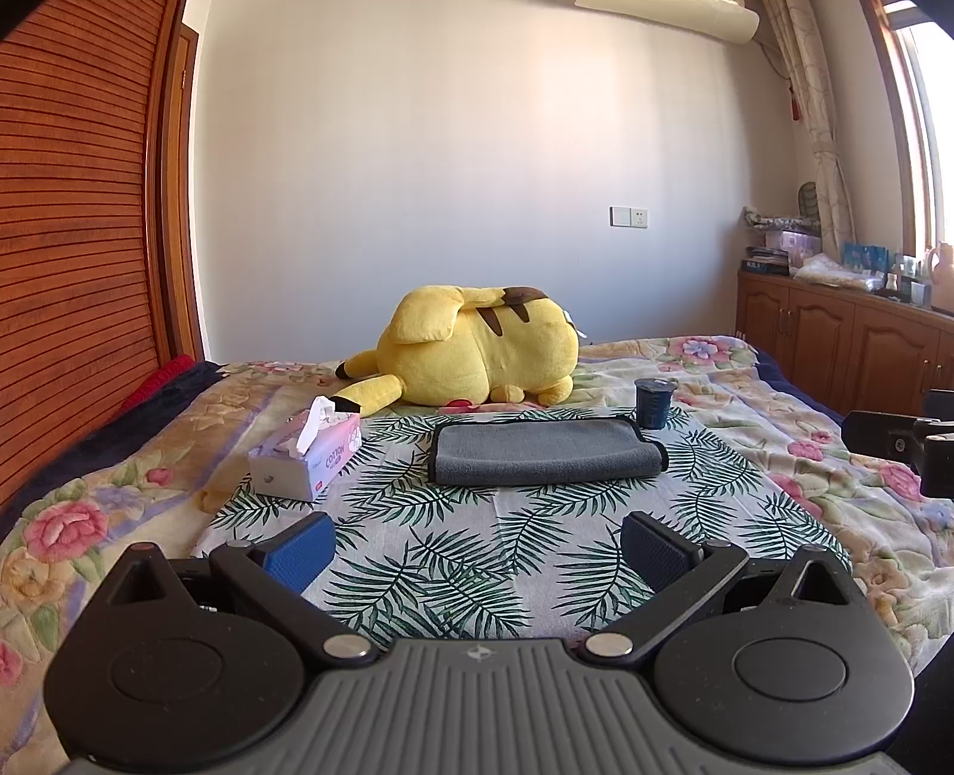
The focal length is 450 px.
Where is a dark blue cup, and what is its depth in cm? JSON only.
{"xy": [654, 403], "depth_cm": 63.0}
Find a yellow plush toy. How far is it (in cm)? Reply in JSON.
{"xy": [477, 351], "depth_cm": 79.5}
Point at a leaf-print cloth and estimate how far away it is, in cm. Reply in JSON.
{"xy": [477, 567], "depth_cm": 37.2}
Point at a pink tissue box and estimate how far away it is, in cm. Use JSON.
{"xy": [307, 455], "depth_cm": 45.9}
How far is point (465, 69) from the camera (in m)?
1.402
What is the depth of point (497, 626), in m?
0.295
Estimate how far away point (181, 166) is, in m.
1.351
